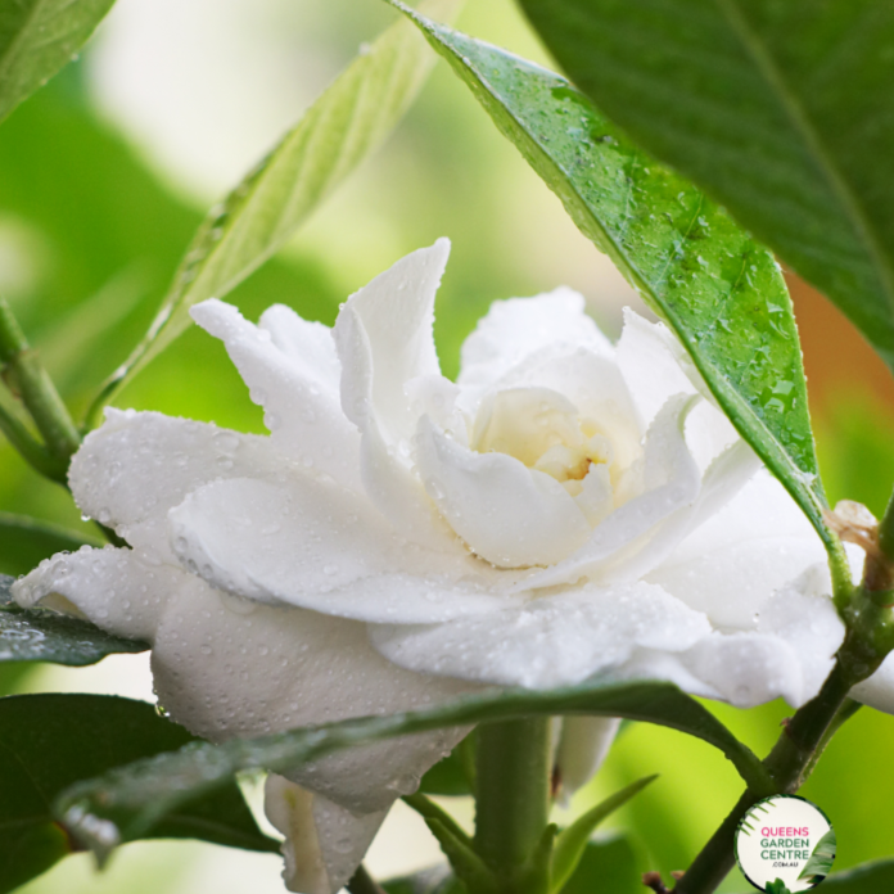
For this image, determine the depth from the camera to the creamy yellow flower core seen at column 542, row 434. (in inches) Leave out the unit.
7.2
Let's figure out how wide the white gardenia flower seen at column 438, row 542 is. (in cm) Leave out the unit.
8.8
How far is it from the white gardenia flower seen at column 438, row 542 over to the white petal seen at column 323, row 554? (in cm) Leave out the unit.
1.5
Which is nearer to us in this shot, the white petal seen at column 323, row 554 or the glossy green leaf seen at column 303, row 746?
glossy green leaf
